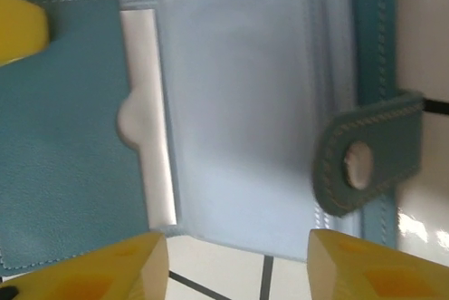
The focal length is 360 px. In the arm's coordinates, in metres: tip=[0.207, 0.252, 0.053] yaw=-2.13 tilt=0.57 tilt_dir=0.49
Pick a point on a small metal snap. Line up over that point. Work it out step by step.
Small metal snap: pixel (359, 154)
Going straight down, the gripper lands at: (291, 195)
Error right in the picture: about 0.026 m
Error up in the picture: about 0.024 m
Picture right, in the arm's axes = (cos(yaw), sin(yaw)) = (cos(-2.13), sin(-2.13)) = (-0.531, -0.848)
Picture up, in the arm's axes = (-sin(yaw), cos(yaw)) = (0.848, -0.531)
Move = error right * picture right + error up * picture up = 0.026 * (-0.531, -0.848) + 0.024 * (0.848, -0.531) = (0.007, -0.035) m
Goal = tip + move = (0.207, 0.252) + (0.007, -0.035) = (0.214, 0.217) m
Distance to move = sqrt(0.007^2 + (-0.035)^2) = 0.036 m
Lined up before moving (within 0.02 m)? 0.036 >= 0.02, so no
